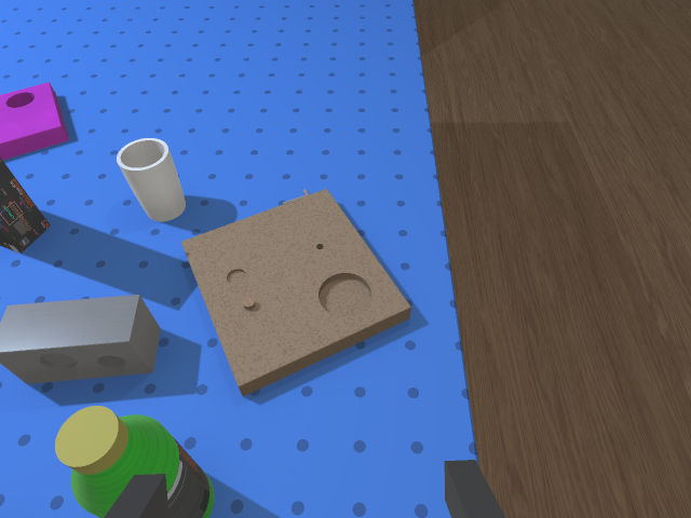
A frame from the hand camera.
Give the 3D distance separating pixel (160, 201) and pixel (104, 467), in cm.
32.5 cm

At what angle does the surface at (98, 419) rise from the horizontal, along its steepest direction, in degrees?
0 deg

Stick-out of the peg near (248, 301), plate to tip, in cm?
0.6 cm

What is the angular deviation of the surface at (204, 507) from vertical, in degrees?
0 deg

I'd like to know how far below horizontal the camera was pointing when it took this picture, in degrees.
51 deg

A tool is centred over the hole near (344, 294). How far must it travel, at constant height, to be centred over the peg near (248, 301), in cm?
8.7 cm

